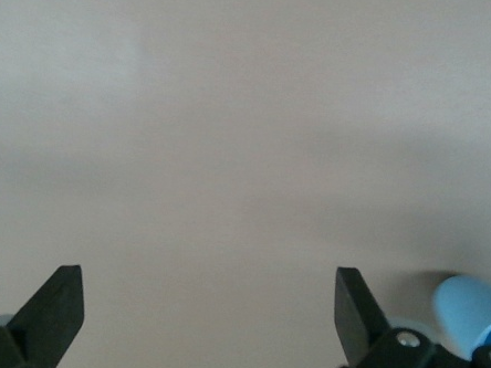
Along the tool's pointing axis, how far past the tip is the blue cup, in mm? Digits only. 204
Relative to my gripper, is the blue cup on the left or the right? right
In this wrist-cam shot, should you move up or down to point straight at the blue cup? down
